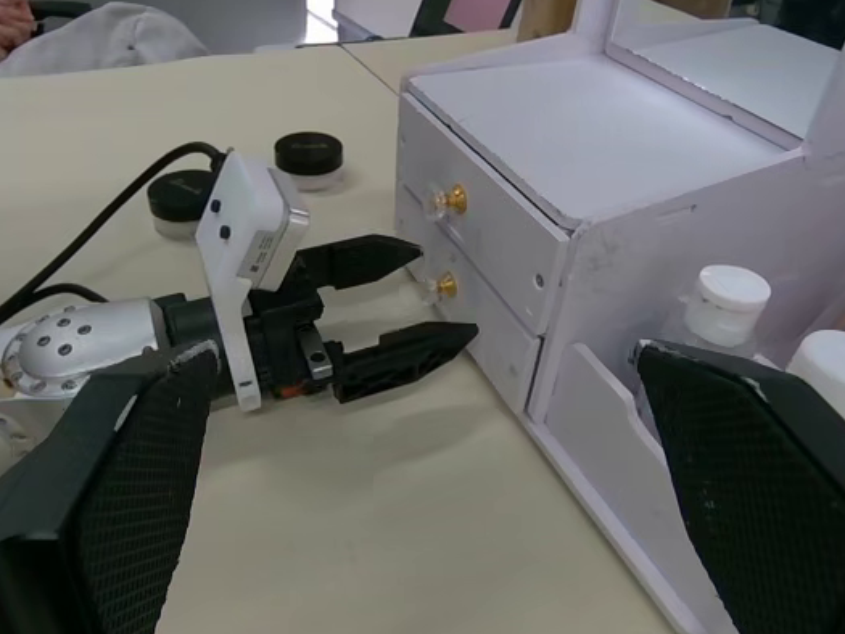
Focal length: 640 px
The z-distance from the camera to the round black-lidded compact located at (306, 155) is 46 cm.
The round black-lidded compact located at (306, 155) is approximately 5 cm in width.
